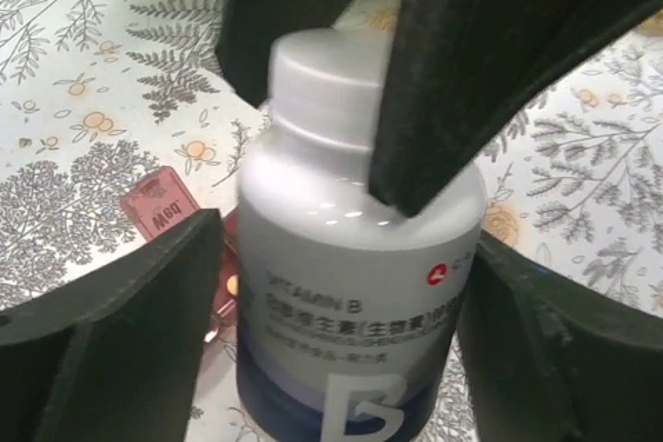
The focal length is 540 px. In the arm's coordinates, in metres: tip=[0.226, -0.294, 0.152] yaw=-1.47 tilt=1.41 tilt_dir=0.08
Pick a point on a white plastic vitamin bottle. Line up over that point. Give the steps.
White plastic vitamin bottle: pixel (351, 286)
Going straight down, the gripper lands at: (330, 225)
Error right in the picture ≈ -0.002 m
Error up in the picture ≈ -0.032 m
Picture right, in the arm's axes = (cos(yaw), sin(yaw)) = (cos(-1.47), sin(-1.47)) = (0.101, -0.995)
Picture up, in the arm's axes = (-sin(yaw), cos(yaw)) = (0.995, 0.101)
Move = error right × picture right + error up × picture up = -0.002 × (0.101, -0.995) + (-0.032) × (0.995, 0.101) = (-0.032, -0.001) m
New position = tip + move = (0.226, -0.294) + (-0.032, -0.001) = (0.194, -0.295) m
Distance to move = √((-0.032)² + (-0.001)²) = 0.032 m
Lined up to begin with (within 0.02 m)? 0.032 ≥ 0.02, so no
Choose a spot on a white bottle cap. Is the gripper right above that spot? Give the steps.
White bottle cap: pixel (326, 71)
Going straight down, the gripper lands at: (330, 225)
Error right in the picture ≈ -0.009 m
Error up in the picture ≈ -0.003 m
Picture right, in the arm's axes = (cos(yaw), sin(yaw)) = (cos(-1.47), sin(-1.47)) = (0.101, -0.995)
Picture up, in the arm's axes = (-sin(yaw), cos(yaw)) = (0.995, 0.101)
Move = error right × picture right + error up × picture up = -0.009 × (0.101, -0.995) + (-0.003) × (0.995, 0.101) = (-0.004, 0.009) m
New position = tip + move = (0.226, -0.294) + (-0.004, 0.009) = (0.222, -0.285) m
Distance to move = √((-0.004)² + 0.009²) = 0.010 m
Lined up (within 0.02 m)? 0.010 < 0.02, so yes
